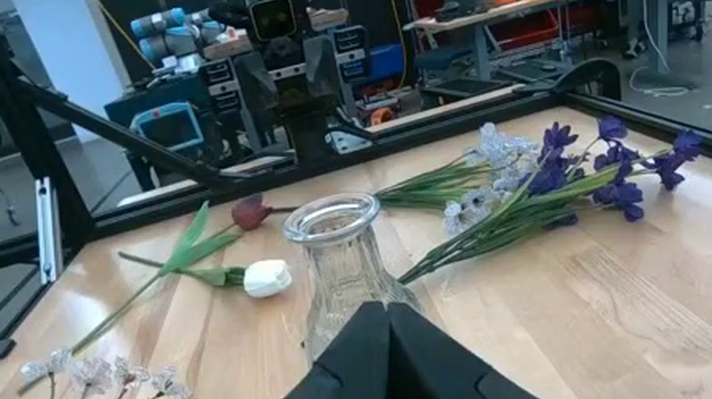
> Let me know the depth of the point at (619,110).
The point at (619,110) sits about 25.1 inches away.
> How far into the scene is the point at (42,41), counting from the camera?
Maybe 183.8 inches.
> Kindly provide the distance between the point at (565,390) and the point at (160,265).
I'd say 17.9 inches.
> Guess how far the point at (579,193) is from the lens.
The depth is 17.1 inches.
